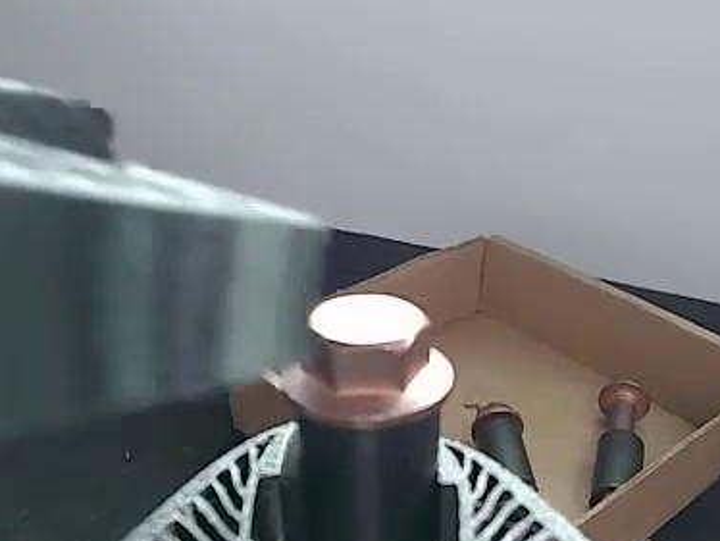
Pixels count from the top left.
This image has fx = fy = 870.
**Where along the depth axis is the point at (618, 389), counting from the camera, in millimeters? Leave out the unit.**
356

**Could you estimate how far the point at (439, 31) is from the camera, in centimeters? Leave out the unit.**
48.0

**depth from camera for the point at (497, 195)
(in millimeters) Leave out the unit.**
503

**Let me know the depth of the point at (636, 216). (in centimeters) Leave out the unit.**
47.3

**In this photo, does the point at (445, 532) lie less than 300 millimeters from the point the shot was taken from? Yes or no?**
Yes

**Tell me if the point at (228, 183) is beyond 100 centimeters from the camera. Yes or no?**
No

